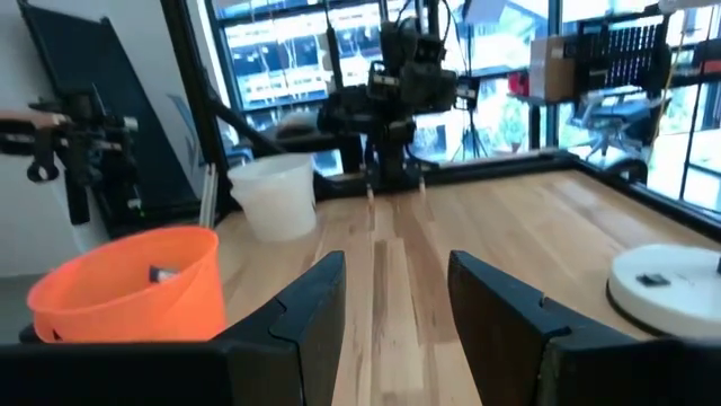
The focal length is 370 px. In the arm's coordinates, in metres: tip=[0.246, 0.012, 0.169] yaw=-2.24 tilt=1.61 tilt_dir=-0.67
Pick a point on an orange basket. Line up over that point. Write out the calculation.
Orange basket: pixel (176, 303)
Where the gripper would land: below the image
Gap right in the image: about -0.175 m
Gap up in the image: about 0.149 m
Image right, in the arm's axes = (cos(yaw), sin(yaw)) = (cos(-2.24), sin(-2.24)) = (-0.620, -0.784)
Image up, in the arm's axes = (-sin(yaw), cos(yaw)) = (0.784, -0.620)
Move = gap right * image right + gap up * image up = -0.175 * (-0.620, -0.784) + 0.149 * (0.784, -0.620) = (0.225, 0.045) m
Target = tip + move = (0.246, 0.012) + (0.225, 0.045) = (0.471, 0.057) m
Distance to move = sqrt(0.225^2 + 0.045^2) = 0.229 m
Lined up before moving (within 0.02 m)? 0.229 >= 0.02, so no
